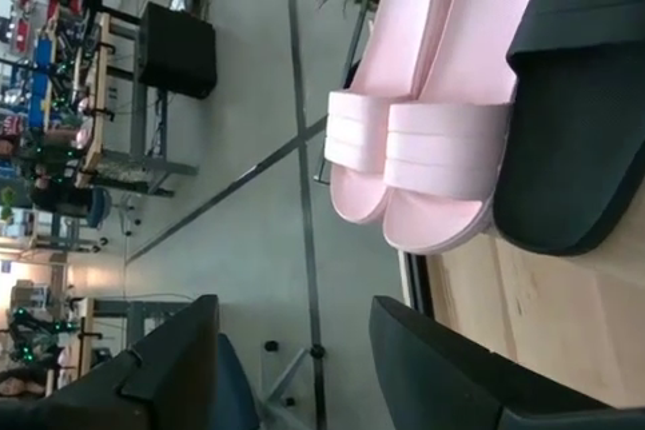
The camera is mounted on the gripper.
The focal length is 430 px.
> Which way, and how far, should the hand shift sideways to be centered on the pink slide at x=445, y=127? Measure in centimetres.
12.5 cm right
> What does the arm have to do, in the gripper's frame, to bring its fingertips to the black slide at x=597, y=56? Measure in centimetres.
19.4 cm right, 7.3 cm up, 18.9 cm forward
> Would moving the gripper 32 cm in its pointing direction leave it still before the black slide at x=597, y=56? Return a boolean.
false
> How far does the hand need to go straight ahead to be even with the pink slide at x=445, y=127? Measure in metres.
about 0.235 m
